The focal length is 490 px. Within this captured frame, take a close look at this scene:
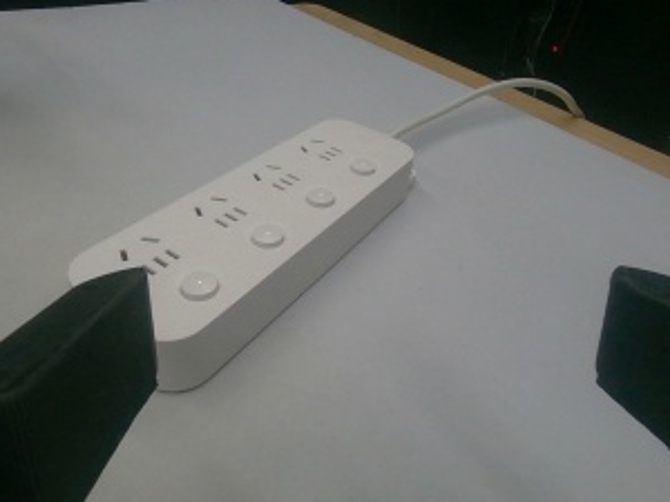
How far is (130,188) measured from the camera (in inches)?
11.27

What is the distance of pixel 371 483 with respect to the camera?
17.2cm

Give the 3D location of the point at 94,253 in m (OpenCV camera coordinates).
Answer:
(-0.099, 0.001, 0.197)

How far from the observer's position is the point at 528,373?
22.0cm

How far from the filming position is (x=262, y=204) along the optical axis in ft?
0.783

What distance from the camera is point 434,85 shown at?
0.478 m

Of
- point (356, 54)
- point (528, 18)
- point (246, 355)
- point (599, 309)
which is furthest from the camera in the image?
point (528, 18)

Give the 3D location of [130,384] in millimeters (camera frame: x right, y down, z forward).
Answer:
(-33, 21, 77)

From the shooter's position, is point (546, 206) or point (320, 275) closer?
point (320, 275)

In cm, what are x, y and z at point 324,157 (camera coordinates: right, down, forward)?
(-0.6, -5.4, 28.1)

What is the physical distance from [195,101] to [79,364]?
0.358 meters

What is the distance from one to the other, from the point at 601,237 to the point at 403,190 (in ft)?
0.431

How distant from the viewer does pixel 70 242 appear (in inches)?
9.60

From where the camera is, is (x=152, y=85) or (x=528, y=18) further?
(x=528, y=18)

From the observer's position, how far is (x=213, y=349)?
186mm

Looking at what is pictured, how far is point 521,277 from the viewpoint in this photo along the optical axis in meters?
0.271

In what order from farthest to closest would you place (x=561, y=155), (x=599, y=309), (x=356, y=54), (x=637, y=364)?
1. (x=356, y=54)
2. (x=561, y=155)
3. (x=599, y=309)
4. (x=637, y=364)

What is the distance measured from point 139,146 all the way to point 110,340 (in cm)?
28.4

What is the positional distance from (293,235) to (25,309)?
12.2cm

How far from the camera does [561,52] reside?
5.948ft

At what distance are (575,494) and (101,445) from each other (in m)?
0.177

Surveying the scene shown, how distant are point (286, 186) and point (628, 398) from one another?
0.638 ft
